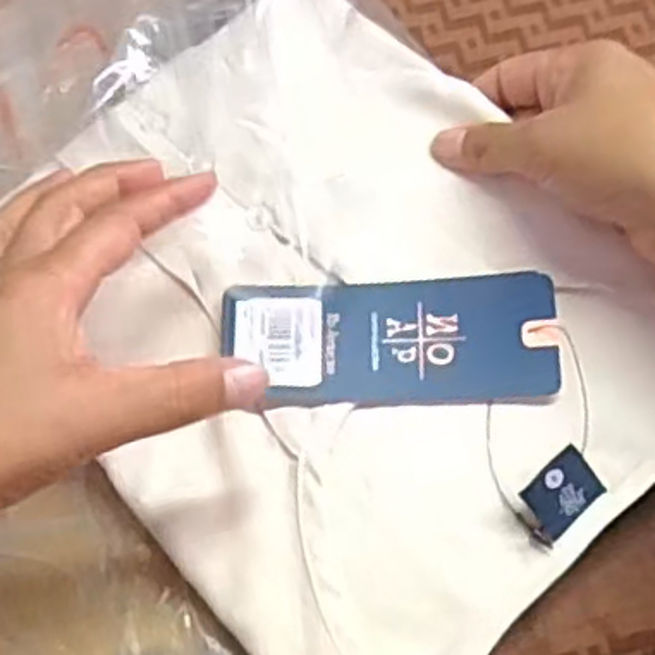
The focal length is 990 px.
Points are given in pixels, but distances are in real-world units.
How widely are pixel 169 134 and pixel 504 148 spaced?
14.0 cm

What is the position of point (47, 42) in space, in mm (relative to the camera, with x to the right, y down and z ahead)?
(-138, -140, 485)

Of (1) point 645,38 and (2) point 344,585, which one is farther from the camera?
(1) point 645,38

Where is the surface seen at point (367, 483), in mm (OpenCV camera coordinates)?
(14, 56, 352)

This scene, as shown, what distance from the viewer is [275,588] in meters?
0.34

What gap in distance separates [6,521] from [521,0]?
337mm

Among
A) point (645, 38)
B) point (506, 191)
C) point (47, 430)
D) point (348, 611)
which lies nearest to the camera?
point (47, 430)

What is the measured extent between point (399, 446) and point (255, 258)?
0.09 metres

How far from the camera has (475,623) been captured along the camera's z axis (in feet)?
1.09

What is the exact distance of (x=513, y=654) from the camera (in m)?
0.34

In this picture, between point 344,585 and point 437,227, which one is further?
point 437,227

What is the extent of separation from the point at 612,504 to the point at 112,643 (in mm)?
184

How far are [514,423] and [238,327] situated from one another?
10.7cm

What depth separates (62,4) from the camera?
0.50 meters

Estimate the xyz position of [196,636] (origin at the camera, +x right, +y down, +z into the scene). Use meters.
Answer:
(-0.047, 0.110, 0.352)

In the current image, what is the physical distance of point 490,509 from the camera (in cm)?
34.4

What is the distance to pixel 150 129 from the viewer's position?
416 millimetres

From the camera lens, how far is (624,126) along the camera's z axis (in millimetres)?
322

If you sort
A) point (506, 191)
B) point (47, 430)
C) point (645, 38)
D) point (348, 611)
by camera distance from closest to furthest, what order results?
point (47, 430) < point (348, 611) < point (506, 191) < point (645, 38)

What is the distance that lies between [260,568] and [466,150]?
175mm

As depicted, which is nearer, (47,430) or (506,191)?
(47,430)

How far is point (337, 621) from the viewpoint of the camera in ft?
1.09

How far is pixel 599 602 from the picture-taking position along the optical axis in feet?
1.15
